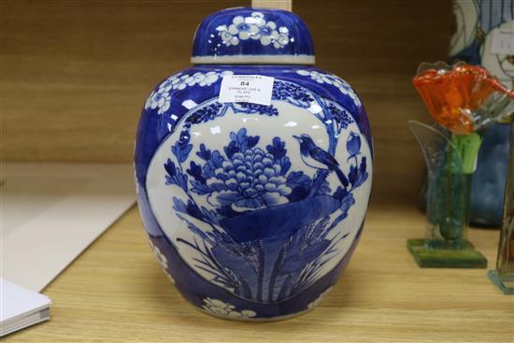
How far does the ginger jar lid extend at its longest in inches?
4.2 inches

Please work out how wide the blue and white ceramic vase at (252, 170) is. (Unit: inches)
8.1 inches

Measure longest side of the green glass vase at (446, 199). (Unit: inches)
6.1 inches

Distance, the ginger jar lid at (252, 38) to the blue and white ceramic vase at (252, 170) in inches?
4.9 inches

